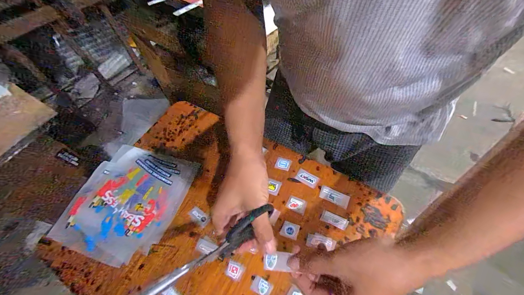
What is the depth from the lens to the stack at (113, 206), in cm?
48.7
